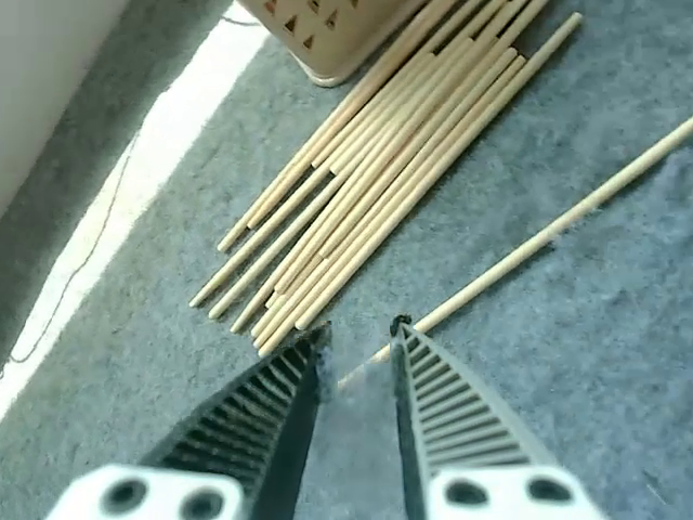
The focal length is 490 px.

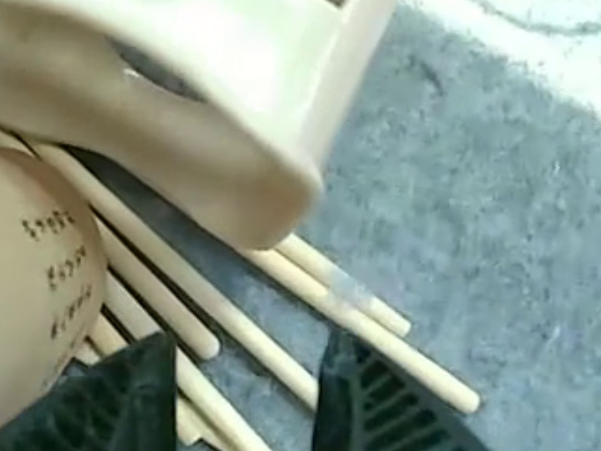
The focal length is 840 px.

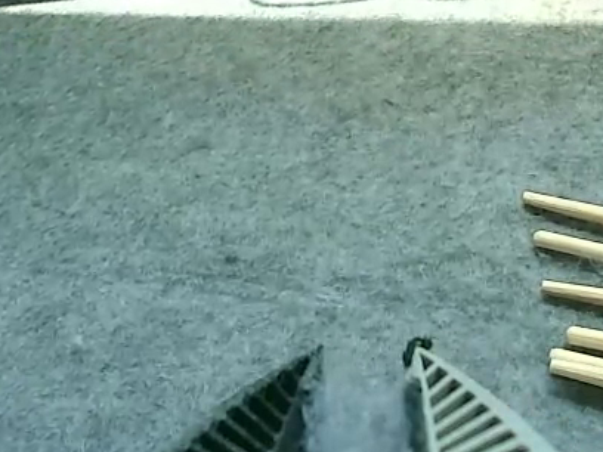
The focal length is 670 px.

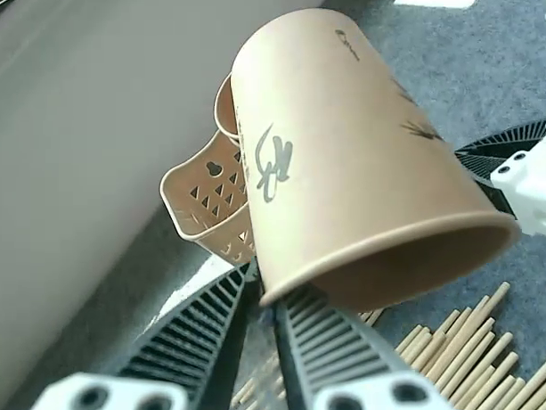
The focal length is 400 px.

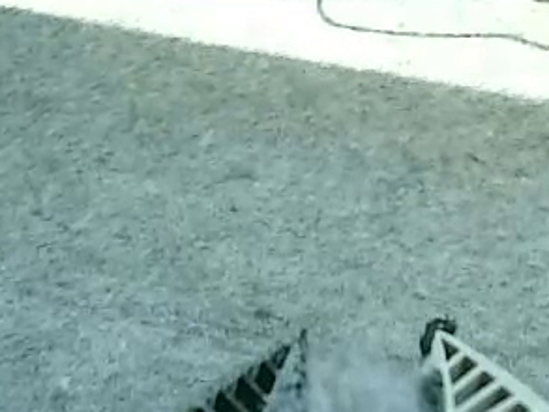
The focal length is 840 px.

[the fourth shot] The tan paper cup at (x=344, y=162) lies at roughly 10.6 cm from the camera.
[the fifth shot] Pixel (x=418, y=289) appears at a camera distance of 25.6 cm.
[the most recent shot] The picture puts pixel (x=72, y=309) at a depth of 27.6 cm.
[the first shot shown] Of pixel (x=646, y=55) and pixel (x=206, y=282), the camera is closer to pixel (x=646, y=55).
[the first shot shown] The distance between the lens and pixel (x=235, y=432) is 9.3 cm.
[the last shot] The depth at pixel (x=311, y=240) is 27.9 cm.
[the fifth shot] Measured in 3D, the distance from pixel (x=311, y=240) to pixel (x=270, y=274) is 1.9 cm.
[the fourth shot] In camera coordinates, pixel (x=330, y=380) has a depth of 8.3 cm.
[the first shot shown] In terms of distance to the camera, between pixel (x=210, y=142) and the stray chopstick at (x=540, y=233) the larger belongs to pixel (x=210, y=142).
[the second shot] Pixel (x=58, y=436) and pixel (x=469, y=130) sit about 14.9 cm from each other.
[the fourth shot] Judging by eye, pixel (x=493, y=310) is 31.1 cm from the camera.
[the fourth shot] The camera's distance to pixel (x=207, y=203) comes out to 34.4 cm.
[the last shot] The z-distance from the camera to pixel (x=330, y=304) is 25.8 cm.
